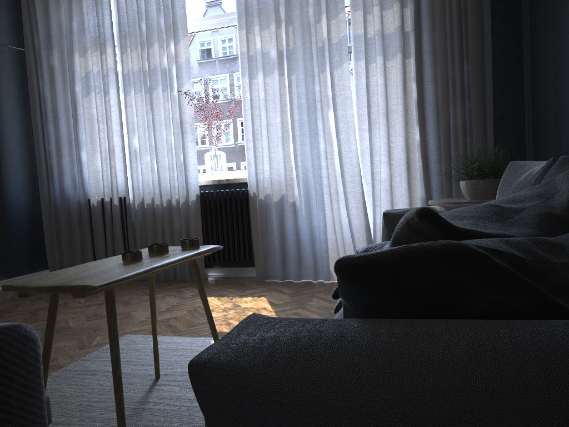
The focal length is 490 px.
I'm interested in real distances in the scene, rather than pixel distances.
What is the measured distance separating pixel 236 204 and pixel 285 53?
1249 millimetres

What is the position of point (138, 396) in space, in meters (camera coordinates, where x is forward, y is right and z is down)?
(1.85, -0.55, 0.66)

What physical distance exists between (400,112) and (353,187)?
630 millimetres

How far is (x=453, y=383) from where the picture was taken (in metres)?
0.45

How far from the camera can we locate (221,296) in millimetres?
3496

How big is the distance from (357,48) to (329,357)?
11.2 feet

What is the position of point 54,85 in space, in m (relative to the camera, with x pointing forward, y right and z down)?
(4.42, -2.06, -1.21)

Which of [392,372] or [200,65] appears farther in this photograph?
[200,65]

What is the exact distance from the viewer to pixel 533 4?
308 centimetres

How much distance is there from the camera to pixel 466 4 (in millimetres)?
3372

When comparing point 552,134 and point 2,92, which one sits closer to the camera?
point 552,134

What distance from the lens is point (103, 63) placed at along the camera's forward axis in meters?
4.20

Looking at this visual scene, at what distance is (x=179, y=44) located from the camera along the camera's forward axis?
13.0 feet

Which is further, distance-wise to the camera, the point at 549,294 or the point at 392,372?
the point at 549,294

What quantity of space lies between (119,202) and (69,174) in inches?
21.5

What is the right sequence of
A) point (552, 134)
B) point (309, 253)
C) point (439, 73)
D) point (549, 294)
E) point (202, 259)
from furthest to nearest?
point (202, 259) > point (309, 253) > point (439, 73) > point (552, 134) > point (549, 294)

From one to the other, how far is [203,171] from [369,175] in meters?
1.59

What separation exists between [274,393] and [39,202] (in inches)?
193

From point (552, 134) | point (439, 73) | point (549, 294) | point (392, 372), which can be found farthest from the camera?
point (439, 73)

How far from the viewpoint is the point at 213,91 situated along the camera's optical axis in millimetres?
4366

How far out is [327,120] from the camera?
3.63 meters

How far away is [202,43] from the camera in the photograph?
436cm

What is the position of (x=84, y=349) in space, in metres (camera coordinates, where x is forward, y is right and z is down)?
(2.47, -1.00, 0.64)
